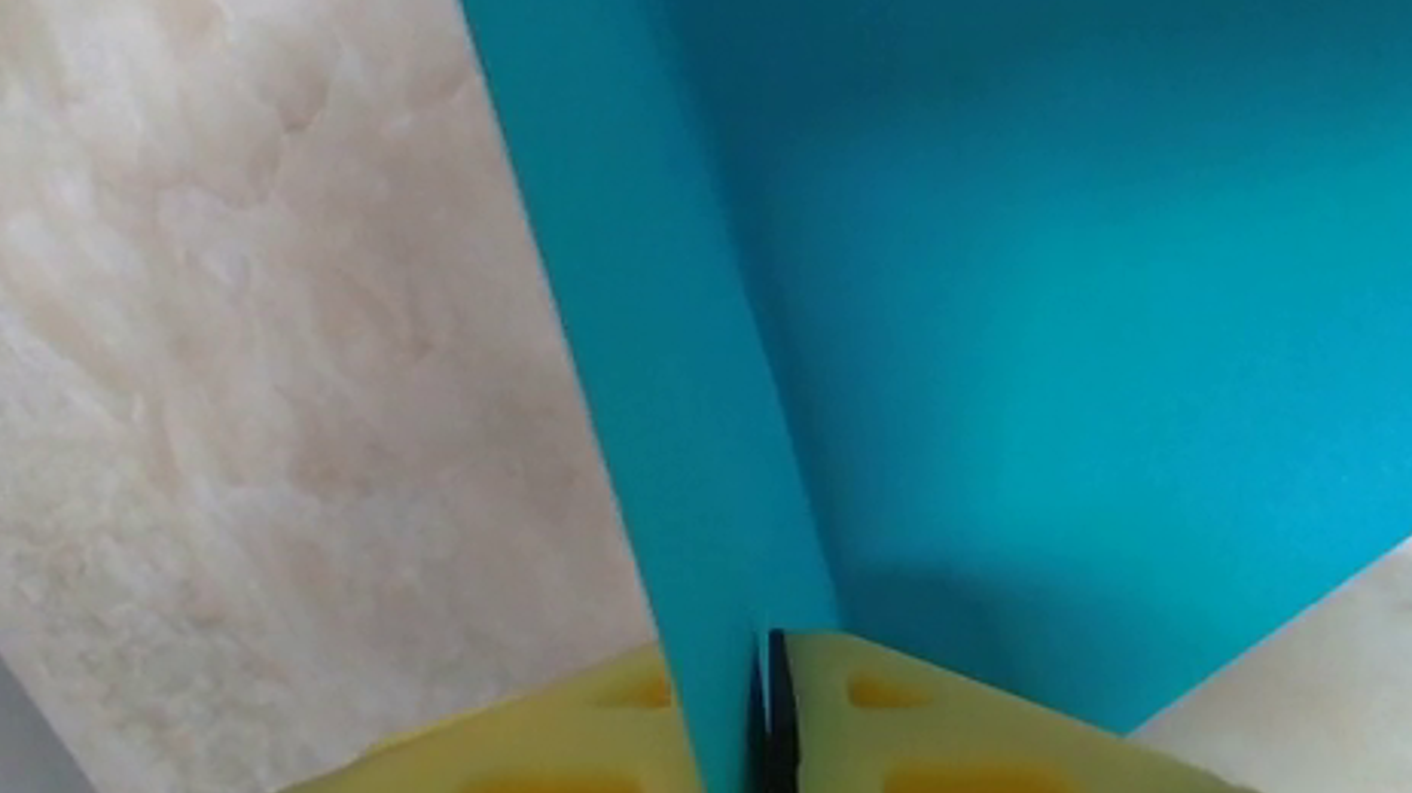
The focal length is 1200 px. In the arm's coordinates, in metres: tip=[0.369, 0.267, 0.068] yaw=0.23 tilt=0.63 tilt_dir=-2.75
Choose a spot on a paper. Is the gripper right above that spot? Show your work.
Paper: at (1154, 99)
Spot straight below the gripper: (1039, 362)
Offset right in the picture ≈ 0.008 m
Offset up in the picture ≈ 0.032 m
Picture right, in the arm's axes = (cos(yaw), sin(yaw)) = (cos(0.23), sin(0.23)) = (0.974, 0.228)
Picture up, in the arm's axes = (-sin(yaw), cos(yaw)) = (-0.228, 0.974)
Move = offset right · picture right + offset up · picture up = 0.008 · (0.974, 0.228) + 0.032 · (-0.228, 0.974) = (0.000, 0.033) m
Goal = tip + move = (0.369, 0.267) + (0.000, 0.033) = (0.369, 0.300) m
Length of the move = √(0.000² + 0.033²) = 0.033 m
Lined up (within 0.02 m)? 0.033 ≥ 0.02, so no
